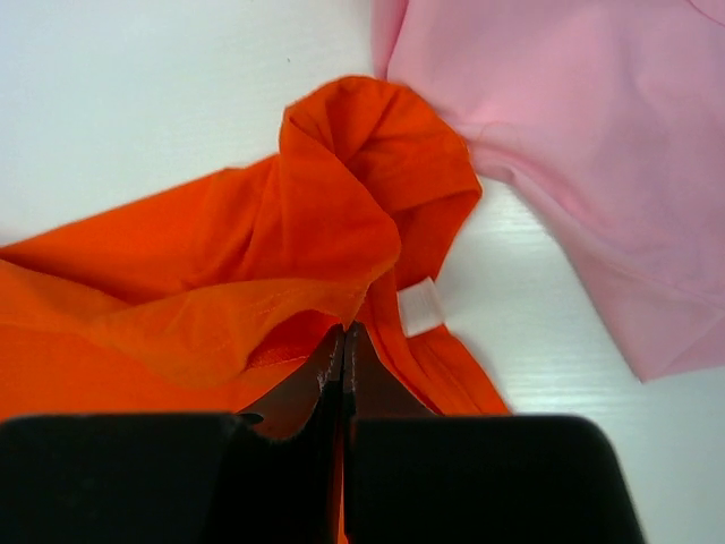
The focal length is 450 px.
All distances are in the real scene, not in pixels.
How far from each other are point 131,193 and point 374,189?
0.553 ft

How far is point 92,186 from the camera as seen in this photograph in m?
0.300

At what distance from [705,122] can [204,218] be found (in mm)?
269

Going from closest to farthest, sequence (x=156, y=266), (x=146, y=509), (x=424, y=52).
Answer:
(x=146, y=509)
(x=424, y=52)
(x=156, y=266)

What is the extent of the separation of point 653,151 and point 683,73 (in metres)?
0.038

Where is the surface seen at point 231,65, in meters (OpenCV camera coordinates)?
(-0.080, -0.127, 0.268)

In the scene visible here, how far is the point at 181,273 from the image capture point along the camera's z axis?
28.2cm

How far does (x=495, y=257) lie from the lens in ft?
0.826

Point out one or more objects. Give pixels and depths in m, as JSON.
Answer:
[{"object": "pink t-shirt", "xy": [566, 136], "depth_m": 0.222}]

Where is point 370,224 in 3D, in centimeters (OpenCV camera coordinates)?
(0.3, -2.5, 22.3)

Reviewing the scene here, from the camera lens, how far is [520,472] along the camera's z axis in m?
0.031

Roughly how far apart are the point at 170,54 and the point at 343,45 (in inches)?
4.38

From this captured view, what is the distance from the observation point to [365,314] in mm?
250

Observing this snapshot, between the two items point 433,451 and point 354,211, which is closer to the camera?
point 433,451

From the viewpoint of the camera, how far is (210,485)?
0.031 metres

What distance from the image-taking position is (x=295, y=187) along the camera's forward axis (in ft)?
0.723

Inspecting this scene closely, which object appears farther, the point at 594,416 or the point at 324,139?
the point at 594,416

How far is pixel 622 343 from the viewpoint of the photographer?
23.9 centimetres
